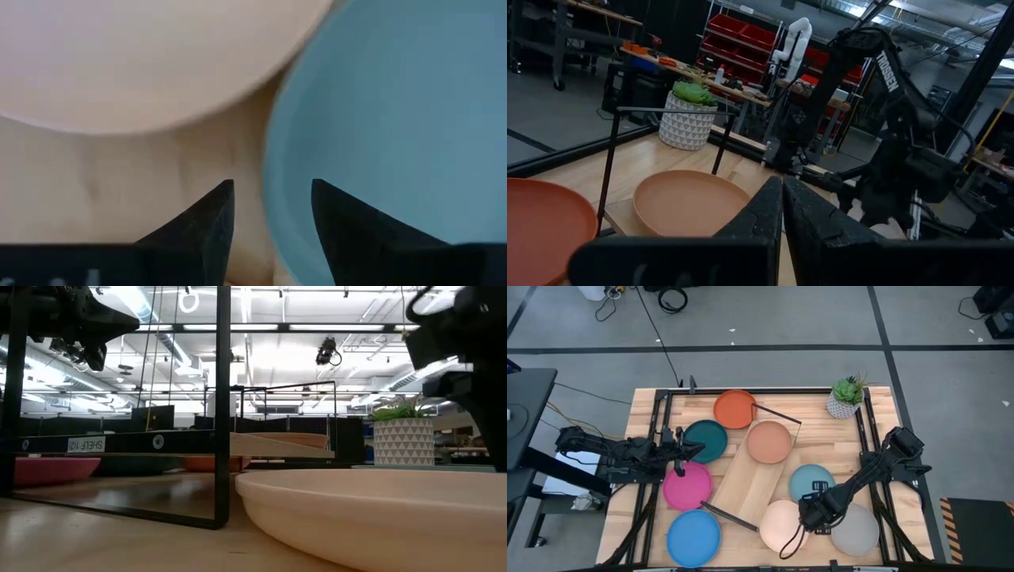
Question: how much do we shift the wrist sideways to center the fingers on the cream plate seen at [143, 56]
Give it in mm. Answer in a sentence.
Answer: Measured sideways from the fingers, the position of the cream plate seen at [143, 56] is 54 mm to the left.

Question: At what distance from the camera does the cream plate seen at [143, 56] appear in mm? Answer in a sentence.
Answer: The camera's distance to the cream plate seen at [143, 56] comes out to 101 mm.

